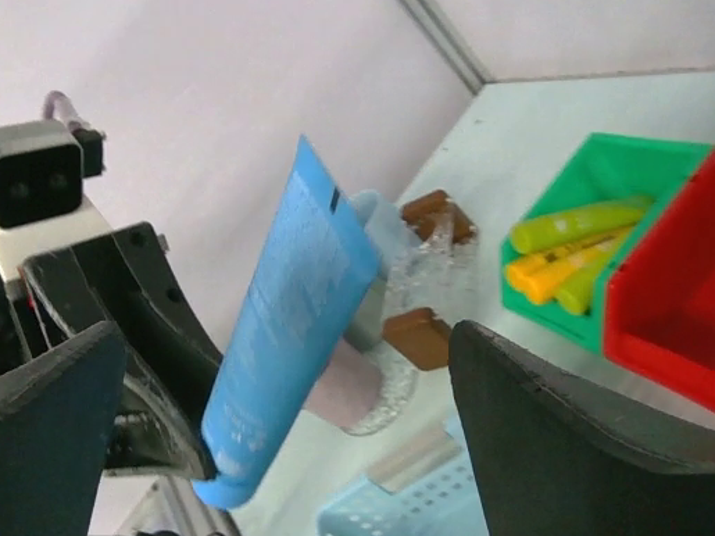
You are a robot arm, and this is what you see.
### Nearer to camera: the spot at pixel x=188, y=457, or the spot at pixel x=475, y=245?
The spot at pixel x=188, y=457

### What's the camera-distance offset of the spot at pixel x=281, y=109 beyond the spot at pixel x=519, y=528?
72.6 cm

### What's the length of the vector from the spot at pixel x=281, y=109 to the spot at pixel x=213, y=515?
55.2 cm

### how far away is the spot at pixel x=647, y=200 from the camera in this shot
58.3 cm

### How much distance lies between the spot at pixel x=188, y=457 and the spot at pixel x=519, y=528, point to point?
13.7 cm

### Estimate depth: the spot at pixel x=213, y=515.
73.9 cm

